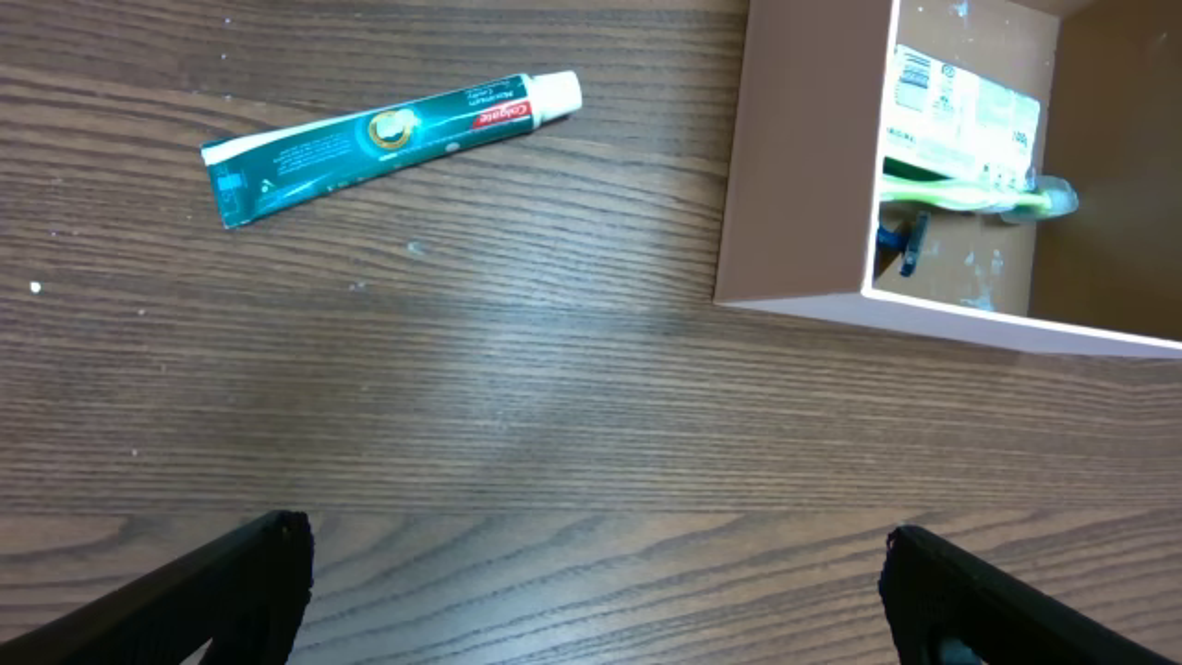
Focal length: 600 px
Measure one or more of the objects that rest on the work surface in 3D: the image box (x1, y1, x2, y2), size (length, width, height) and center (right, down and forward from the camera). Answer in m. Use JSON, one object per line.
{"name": "green toothpaste tube", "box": [201, 72, 582, 229], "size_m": [0.144, 0.031, 0.022], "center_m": [-0.074, -0.076, 0.236]}

